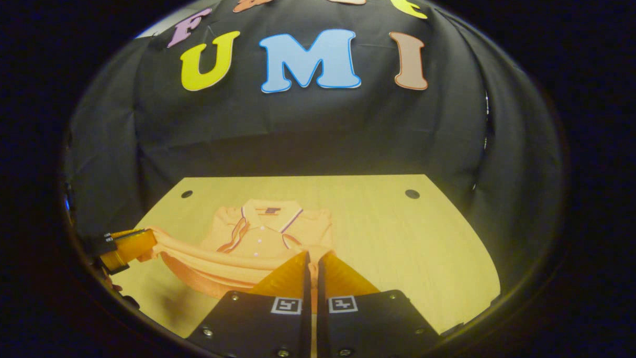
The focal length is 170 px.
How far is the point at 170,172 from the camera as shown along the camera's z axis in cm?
63.2

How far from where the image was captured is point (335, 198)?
499 mm

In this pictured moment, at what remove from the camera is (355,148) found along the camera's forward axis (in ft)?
1.950

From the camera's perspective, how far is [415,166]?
0.618 m

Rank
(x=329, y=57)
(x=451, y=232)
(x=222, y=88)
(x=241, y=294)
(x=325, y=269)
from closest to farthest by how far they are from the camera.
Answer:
(x=241, y=294) → (x=325, y=269) → (x=451, y=232) → (x=329, y=57) → (x=222, y=88)

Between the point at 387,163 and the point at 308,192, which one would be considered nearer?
the point at 308,192

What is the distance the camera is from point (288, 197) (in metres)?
0.509

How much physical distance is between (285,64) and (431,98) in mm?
563

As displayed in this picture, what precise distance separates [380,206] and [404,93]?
0.465 metres

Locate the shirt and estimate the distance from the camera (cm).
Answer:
(270, 224), 39.3 cm

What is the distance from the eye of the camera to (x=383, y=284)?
0.803 ft

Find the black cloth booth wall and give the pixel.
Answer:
(312,130)

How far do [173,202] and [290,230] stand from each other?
0.492m

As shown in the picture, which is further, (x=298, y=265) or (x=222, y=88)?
(x=222, y=88)

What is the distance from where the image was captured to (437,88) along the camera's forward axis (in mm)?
435

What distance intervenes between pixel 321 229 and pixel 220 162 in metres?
0.531

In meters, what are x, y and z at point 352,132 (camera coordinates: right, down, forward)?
(0.124, -0.186, 0.568)

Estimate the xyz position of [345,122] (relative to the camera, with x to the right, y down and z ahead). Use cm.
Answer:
(9.6, -22.2, 55.1)

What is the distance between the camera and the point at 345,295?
0.241 feet
